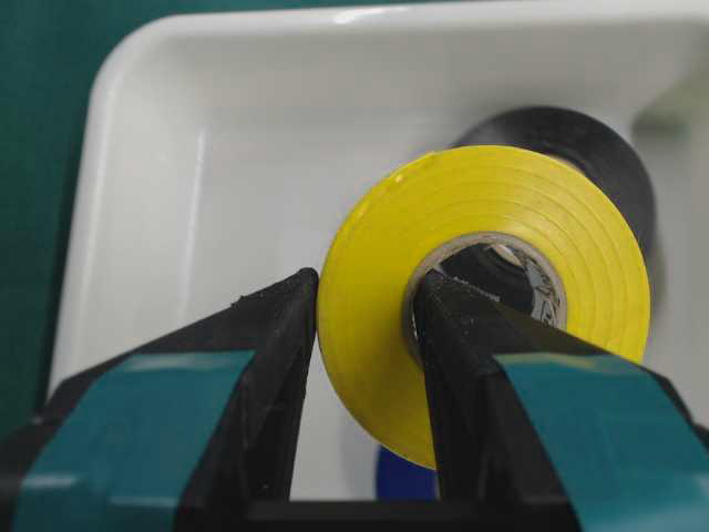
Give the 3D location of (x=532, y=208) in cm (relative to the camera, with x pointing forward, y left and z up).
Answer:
(14.0, -3.7, 1.0)

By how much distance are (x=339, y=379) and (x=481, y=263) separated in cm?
8.4

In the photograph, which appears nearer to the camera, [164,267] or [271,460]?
[271,460]

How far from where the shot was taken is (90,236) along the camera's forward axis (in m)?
0.227

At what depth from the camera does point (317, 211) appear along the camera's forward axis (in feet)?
0.837

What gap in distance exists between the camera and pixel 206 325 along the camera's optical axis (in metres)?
0.121

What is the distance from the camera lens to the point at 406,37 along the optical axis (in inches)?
8.73

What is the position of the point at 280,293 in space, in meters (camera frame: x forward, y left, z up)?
(0.144, 0.013, -0.007)

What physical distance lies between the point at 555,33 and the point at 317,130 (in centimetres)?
9.1

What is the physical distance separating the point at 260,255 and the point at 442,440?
146 millimetres

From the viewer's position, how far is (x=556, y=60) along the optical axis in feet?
0.729

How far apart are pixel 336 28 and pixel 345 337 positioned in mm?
121

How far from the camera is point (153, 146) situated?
0.251m

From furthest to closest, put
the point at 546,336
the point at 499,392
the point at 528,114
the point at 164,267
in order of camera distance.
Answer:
the point at 164,267, the point at 528,114, the point at 546,336, the point at 499,392

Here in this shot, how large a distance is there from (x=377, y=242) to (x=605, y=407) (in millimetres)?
71

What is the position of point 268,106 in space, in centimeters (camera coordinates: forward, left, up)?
(25.9, 2.8, 5.7)

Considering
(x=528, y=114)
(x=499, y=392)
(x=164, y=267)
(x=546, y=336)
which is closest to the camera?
(x=499, y=392)

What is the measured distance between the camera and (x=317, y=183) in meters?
0.258

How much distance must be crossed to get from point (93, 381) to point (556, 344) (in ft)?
0.216

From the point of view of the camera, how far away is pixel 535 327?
117 millimetres

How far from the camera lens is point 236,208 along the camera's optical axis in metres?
0.263

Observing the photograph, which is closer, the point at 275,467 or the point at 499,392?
the point at 499,392

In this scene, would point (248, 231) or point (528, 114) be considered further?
point (248, 231)
